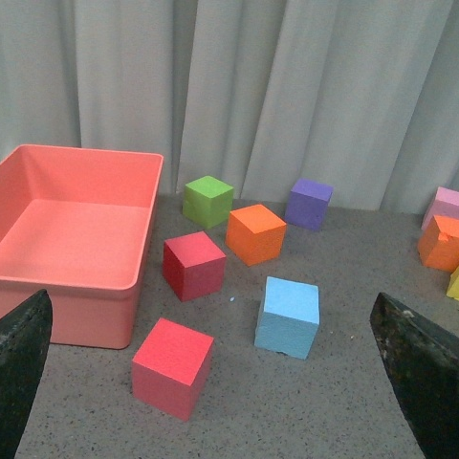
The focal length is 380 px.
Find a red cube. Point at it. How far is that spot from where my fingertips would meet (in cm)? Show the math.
Where the fingertips would meet: at (212, 304), depth ≈ 10.2 cm
Red cube: at (170, 363), depth ≈ 34.2 cm
Forward = object depth - fingertip depth = 34.2 - 10.2 = 24.0 cm
Right of the fingertips ≈ -1.3 cm
Down from the fingertips ≈ 9.7 cm
Total distance = √(forward² + right² + down²) = √(24.0² + (-1.3)² + 9.7²) = 25.9 cm
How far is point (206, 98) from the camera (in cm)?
63.3
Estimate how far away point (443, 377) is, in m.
0.076
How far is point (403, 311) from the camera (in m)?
0.089
